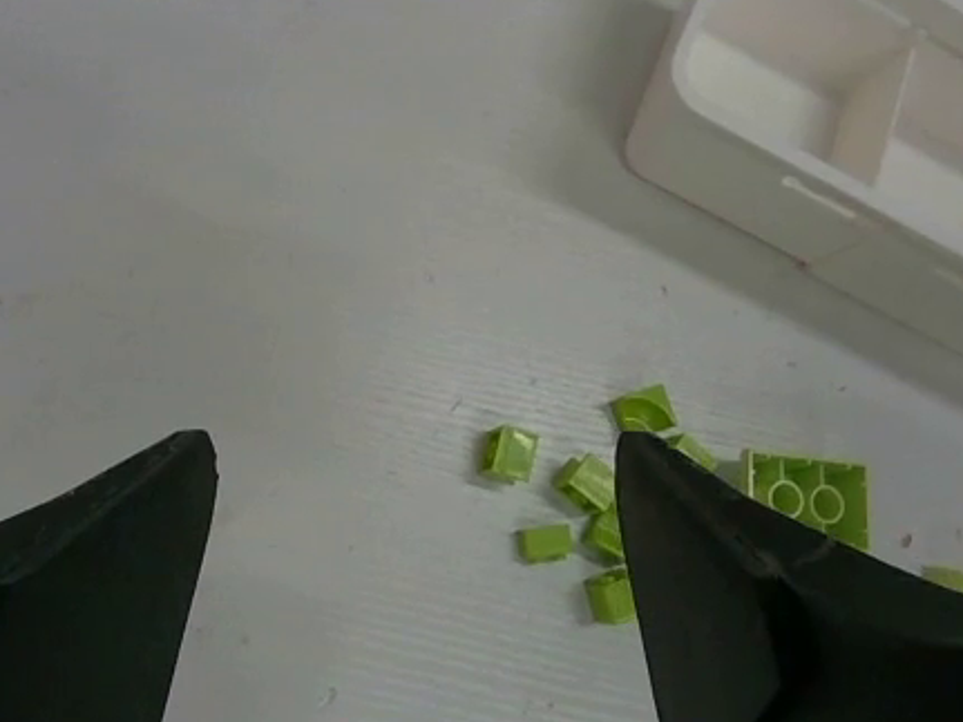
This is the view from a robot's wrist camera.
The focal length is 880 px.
Teleop check — nudging the hand 6 in forward, would it still be short of the lime green lego brick at (642,410)? nope
can u tell if the lime green lego brick at (642,410) is left or right of gripper Right!
